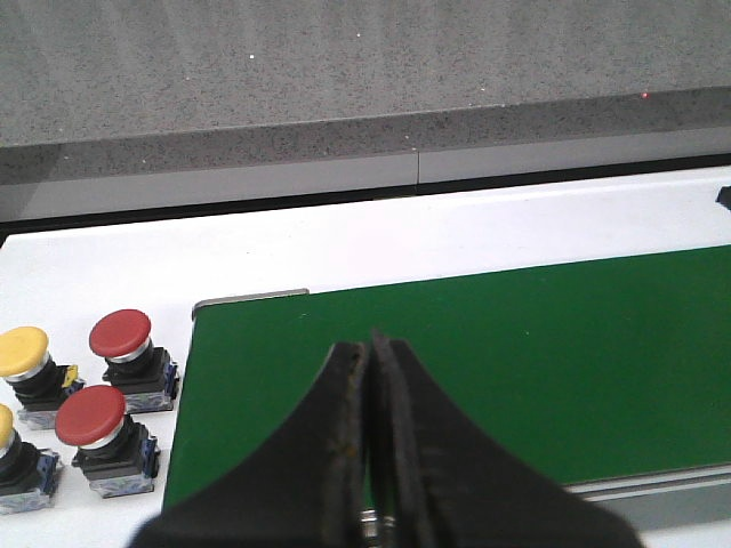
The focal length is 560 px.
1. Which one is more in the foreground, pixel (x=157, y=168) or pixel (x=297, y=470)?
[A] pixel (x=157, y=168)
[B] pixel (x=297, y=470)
B
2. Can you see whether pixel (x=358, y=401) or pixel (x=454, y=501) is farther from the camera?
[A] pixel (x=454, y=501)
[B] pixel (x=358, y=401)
B
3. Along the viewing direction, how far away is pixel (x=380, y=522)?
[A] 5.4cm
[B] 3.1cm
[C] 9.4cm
C
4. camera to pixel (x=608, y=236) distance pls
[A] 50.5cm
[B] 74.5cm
A
